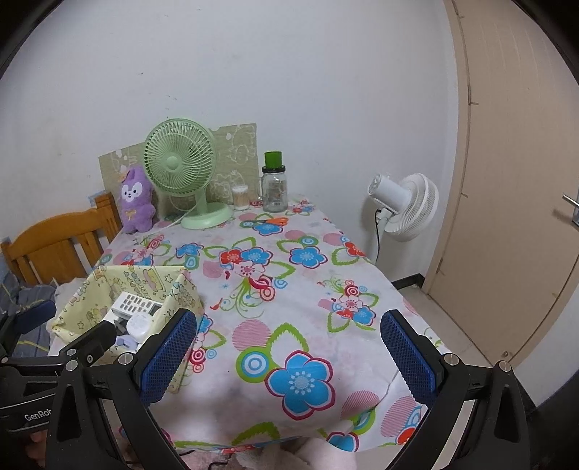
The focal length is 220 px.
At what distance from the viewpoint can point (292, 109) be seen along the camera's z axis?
665 millimetres

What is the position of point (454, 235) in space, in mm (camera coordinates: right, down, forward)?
(949, -71, 1008)

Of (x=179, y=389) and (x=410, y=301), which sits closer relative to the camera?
(x=179, y=389)

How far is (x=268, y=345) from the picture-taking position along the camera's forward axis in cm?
29.1

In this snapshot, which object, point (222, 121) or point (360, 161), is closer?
point (222, 121)

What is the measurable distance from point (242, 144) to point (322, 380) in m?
0.713

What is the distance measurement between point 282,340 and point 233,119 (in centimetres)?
67.5

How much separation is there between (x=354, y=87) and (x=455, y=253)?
3.371 ft

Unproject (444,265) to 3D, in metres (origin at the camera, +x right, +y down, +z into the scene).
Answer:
(0.961, 0.112, 1.121)

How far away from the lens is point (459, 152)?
0.843 metres

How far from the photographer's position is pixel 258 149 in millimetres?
713

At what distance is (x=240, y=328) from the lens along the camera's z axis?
0.318 meters

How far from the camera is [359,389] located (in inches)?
8.77

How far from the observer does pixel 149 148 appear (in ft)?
1.491

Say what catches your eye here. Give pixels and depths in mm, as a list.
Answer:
- flowery cloth (304,325): 320 mm

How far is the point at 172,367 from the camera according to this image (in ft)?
0.257

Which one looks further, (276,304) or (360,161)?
(360,161)

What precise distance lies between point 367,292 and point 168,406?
0.360 meters
